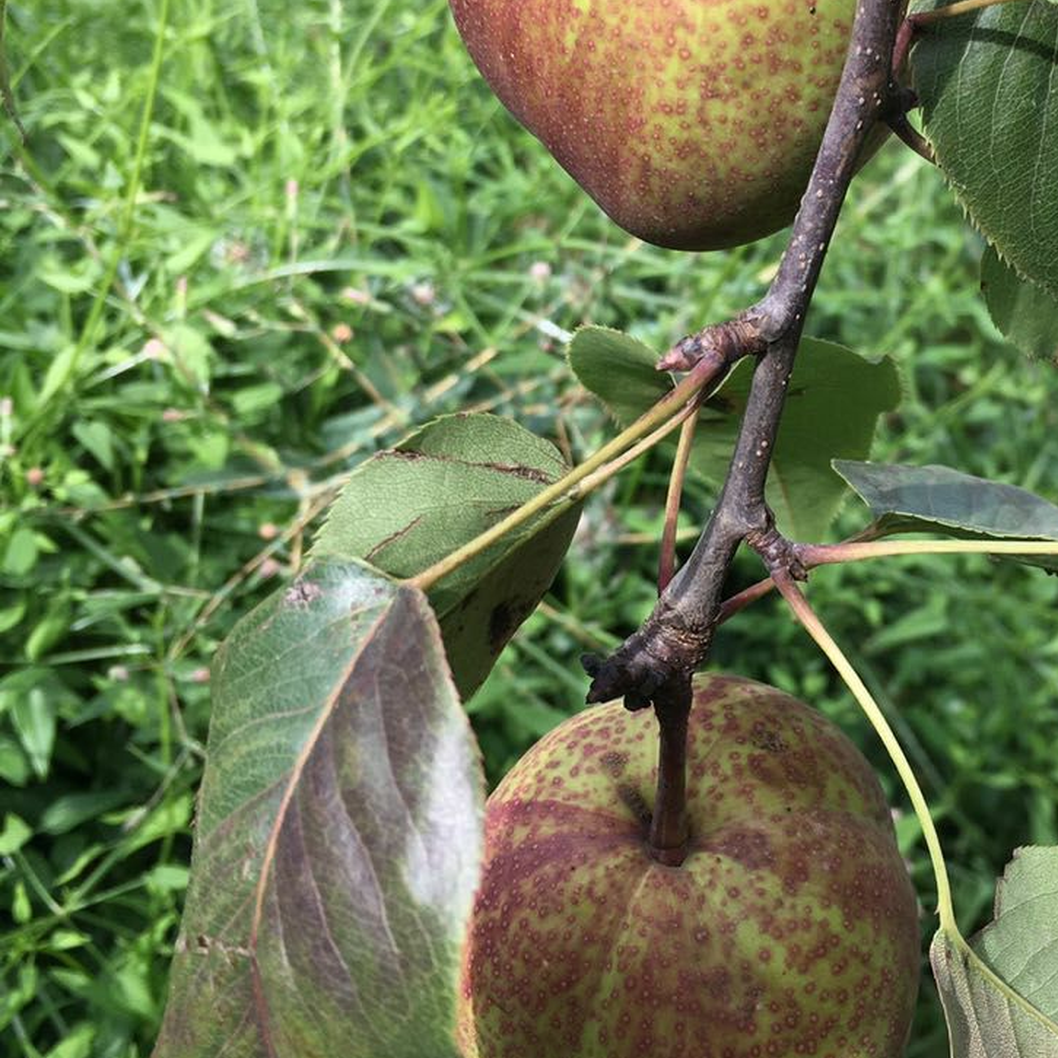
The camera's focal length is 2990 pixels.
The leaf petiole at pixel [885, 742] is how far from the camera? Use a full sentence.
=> The image puts the leaf petiole at pixel [885, 742] at a depth of 36.8 centimetres.
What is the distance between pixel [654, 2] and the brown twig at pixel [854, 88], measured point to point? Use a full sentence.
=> Between pixel [654, 2] and the brown twig at pixel [854, 88], the distance is 2.7 centimetres.
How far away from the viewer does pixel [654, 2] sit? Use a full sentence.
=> Measured from the camera, pixel [654, 2] is 35.5 centimetres away.
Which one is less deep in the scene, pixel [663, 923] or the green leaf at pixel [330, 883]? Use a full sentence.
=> In this photo, of pixel [663, 923] and the green leaf at pixel [330, 883], the one closer to the camera is the green leaf at pixel [330, 883].
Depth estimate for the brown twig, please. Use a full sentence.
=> The camera depth at the brown twig is 34.5 centimetres.
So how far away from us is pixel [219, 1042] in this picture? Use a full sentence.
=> The range from the camera to pixel [219, 1042] is 31.4 centimetres.
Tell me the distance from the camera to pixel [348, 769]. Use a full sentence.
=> From the viewpoint of this photo, pixel [348, 769] is 31.7 centimetres away.
